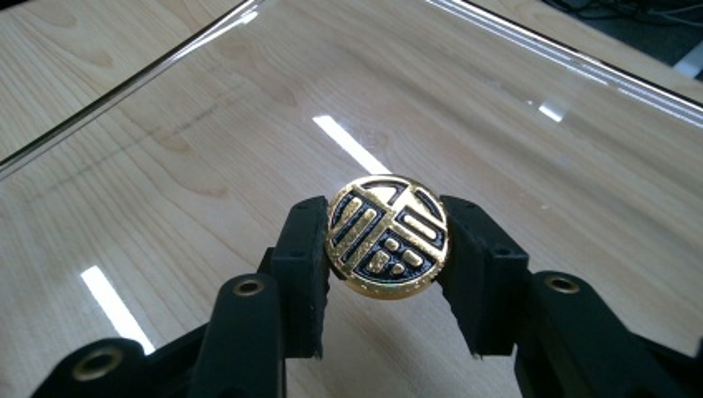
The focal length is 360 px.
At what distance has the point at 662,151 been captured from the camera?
0.182 meters

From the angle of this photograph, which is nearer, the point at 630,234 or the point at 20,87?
the point at 630,234

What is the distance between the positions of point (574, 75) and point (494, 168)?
0.092 m

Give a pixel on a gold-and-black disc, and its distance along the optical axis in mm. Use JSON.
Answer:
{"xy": [390, 232], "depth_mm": 90}

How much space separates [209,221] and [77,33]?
16.4cm

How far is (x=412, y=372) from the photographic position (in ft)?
0.415

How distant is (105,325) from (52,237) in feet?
0.160

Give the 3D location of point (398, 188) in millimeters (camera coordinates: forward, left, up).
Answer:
(96, -13, 3)

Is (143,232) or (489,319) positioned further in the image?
(143,232)

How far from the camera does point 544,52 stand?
0.220 meters

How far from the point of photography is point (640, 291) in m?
0.144

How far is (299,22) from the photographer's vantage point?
0.228 meters

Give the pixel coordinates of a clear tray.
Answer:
[533, 150]

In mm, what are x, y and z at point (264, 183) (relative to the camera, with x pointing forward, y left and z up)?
(165, 40, 7)

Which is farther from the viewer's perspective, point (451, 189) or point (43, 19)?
point (43, 19)

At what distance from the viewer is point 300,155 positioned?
0.174 meters

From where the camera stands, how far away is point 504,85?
0.667 feet

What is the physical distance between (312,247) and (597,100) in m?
0.202

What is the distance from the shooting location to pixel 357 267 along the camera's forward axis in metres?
0.086
